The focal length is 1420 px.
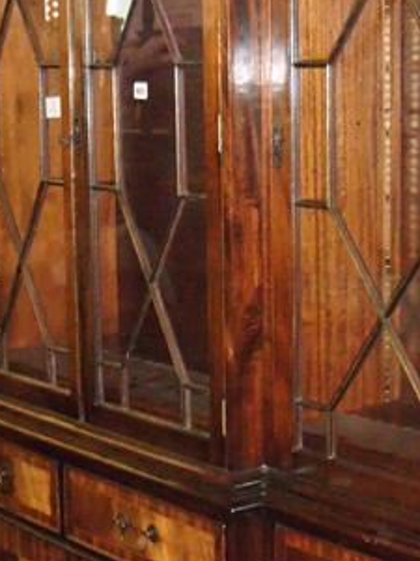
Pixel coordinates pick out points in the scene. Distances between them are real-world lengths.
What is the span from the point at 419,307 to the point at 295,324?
21cm

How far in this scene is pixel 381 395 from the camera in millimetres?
2016

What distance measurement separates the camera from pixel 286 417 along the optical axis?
2.09 metres

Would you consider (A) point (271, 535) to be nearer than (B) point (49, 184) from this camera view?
Yes

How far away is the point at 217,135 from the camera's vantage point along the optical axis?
6.66 ft

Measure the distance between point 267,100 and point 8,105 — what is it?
70 cm

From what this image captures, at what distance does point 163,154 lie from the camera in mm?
2247

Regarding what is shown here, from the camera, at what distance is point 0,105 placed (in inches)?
102

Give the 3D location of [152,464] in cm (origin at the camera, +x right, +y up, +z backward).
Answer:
(-9, -29, -221)

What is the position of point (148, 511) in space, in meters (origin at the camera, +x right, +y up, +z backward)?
(-0.10, -0.36, -2.22)

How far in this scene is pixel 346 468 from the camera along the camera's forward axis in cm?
201

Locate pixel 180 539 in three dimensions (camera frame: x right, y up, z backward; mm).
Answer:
(-46, -397, -2162)

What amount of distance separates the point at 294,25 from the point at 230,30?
0.09m

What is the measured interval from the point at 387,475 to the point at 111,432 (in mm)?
561

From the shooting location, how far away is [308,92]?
6.68 ft

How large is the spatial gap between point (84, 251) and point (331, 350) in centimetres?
51

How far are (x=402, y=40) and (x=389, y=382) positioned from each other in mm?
488

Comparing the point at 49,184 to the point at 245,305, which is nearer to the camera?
the point at 245,305

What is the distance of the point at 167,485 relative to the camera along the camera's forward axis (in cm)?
216

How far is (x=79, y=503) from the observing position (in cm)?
238
